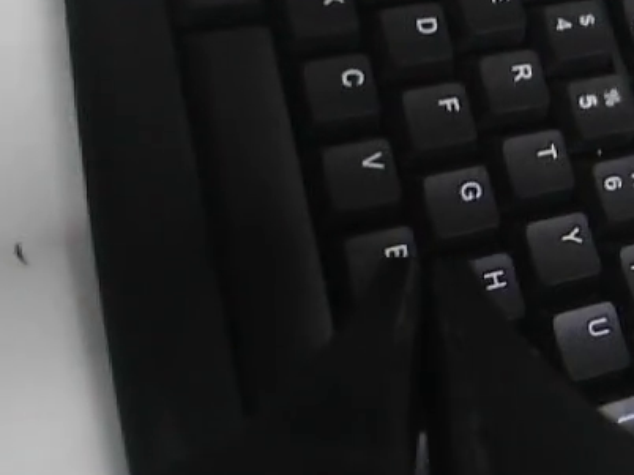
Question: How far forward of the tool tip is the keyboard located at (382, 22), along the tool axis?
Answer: About 6.5 cm.

